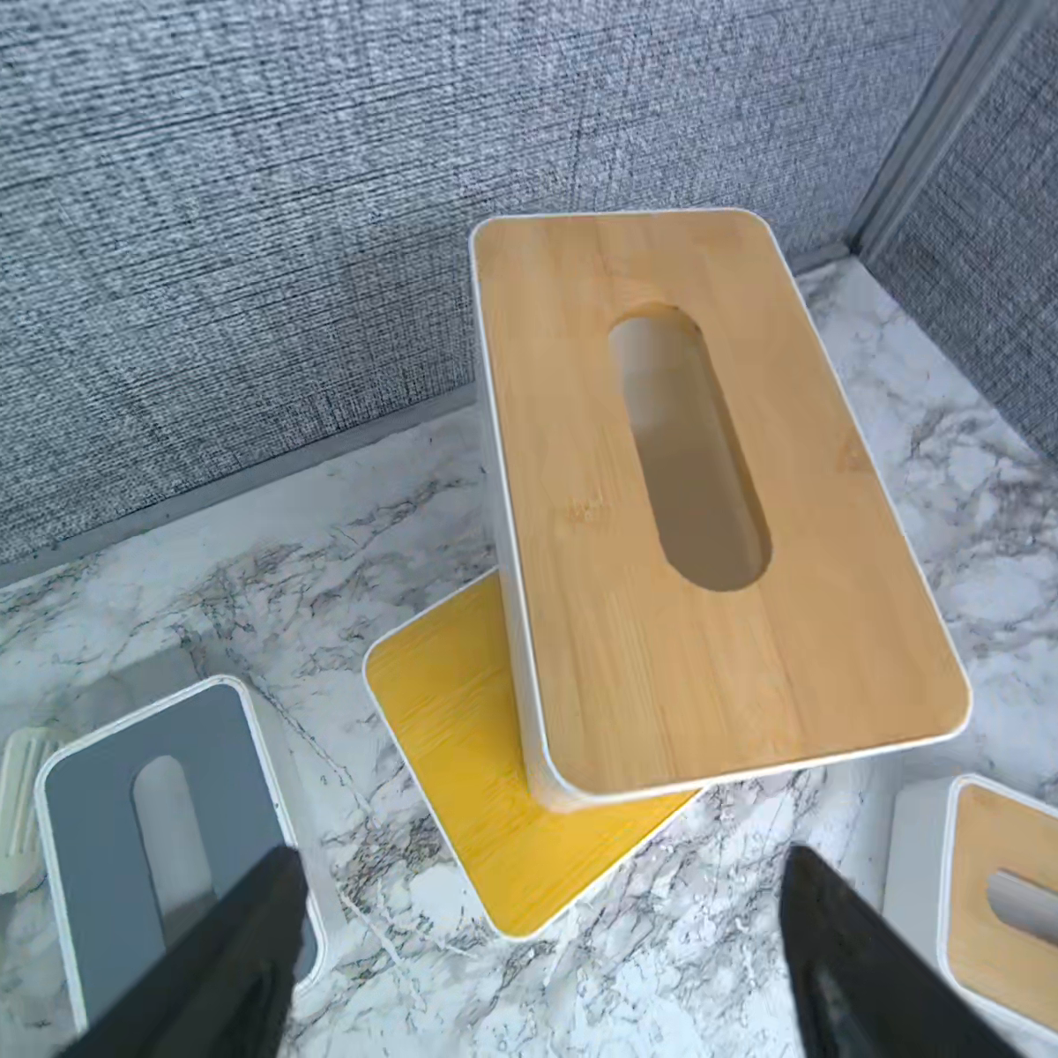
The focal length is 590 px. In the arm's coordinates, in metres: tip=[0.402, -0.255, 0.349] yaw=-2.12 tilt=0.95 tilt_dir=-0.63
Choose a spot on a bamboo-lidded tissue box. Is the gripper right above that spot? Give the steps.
Bamboo-lidded tissue box: pixel (730, 641)
Going straight down, the gripper lands at: (485, 869)
Error right in the image ≈ 0.062 m
Error up in the image ≈ 0.053 m
Image right, in the arm's axes = (cos(yaw), sin(yaw)) = (cos(-2.12), sin(-2.12)) = (-0.522, -0.853)
Image up, in the arm's axes = (-sin(yaw), cos(yaw)) = (0.853, -0.522)
Move = error right · image right + error up · image up = 0.062 · (-0.522, -0.853) + 0.053 · (0.853, -0.522) = (0.013, -0.081) m
New position = tip + move = (0.402, -0.255) + (0.013, -0.081) = (0.415, -0.336) m
Length of the move = √(0.013² + (-0.081)²) = 0.082 m
Lined up (within 0.02 m)? 0.082 ≥ 0.02, so no
